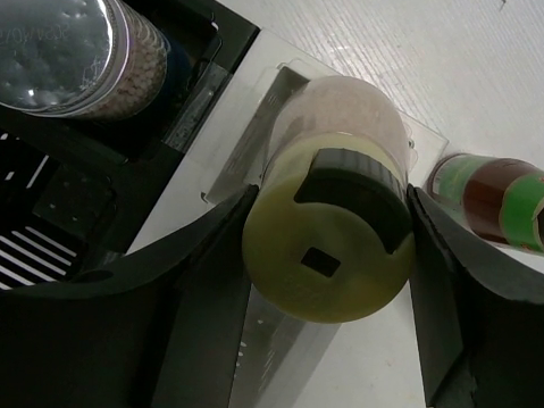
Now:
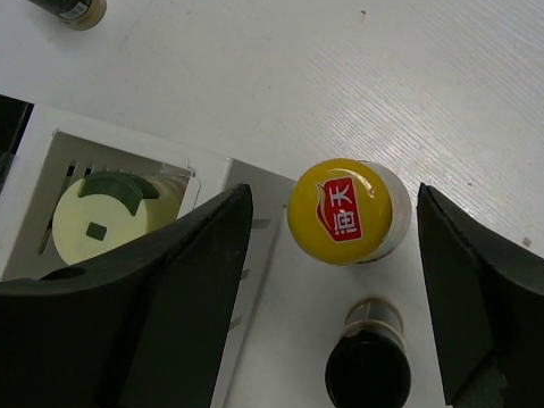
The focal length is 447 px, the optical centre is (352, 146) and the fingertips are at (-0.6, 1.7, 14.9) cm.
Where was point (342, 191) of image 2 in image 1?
out of view
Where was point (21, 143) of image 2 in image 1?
[241, 65]
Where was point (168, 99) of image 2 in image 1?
[295, 25]
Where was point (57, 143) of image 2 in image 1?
[278, 76]
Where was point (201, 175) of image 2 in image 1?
[419, 147]
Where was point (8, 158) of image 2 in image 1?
[227, 77]
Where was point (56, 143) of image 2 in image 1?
[277, 76]
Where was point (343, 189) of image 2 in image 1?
out of view
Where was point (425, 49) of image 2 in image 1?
out of view
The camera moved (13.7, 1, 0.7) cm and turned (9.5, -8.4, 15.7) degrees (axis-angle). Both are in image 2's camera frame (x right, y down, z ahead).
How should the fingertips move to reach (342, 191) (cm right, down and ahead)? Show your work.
In image 1: out of view, so can't triangulate
Depth: about 13.6 cm
Right of the camera = (x - centre x) * depth / focal length = (342 - 352) * 13.6 / 447 = -0.3 cm
Down from the camera = (y - centre y) * depth / focal length = (191 - 146) * 13.6 / 447 = 1.4 cm
Offset = (right, down, depth) - fingertips = (-0.3, 1.4, 13.6) - (-0.6, 1.7, 14.9) = (0.3, -0.3, -1.3) cm
Is that point where the fingertips would close? maybe
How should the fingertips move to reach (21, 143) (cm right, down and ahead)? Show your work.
In image 1: (241, 65)
Lens distortion: small
With the camera's turn undone = (241, 65) rotated by (-9.5, 8.4, -15.7) degrees = (302, 163)
Parallax in x = 302 - 21 = 281 px
Pixels from centre = 302 - 352 = -50 px
Depth = (focal length * move right - pixels from centre * move ahead) / parallax = (447 * 13.7 - (-50) * 0.7) / 281 = (6123.9 - (-35)) / 281 = 6158.9 / 281 = 21.9 cm
Right of the camera: about -16.5 cm
Down from the camera: about -0.1 cm
Offset = (right, down, depth) - fingertips = (-16.5, -0.1, 21.9) - (-0.6, 1.7, 14.9) = (-15.9, -1.8, 7.0) cm
Is that point where the fingertips would close? no
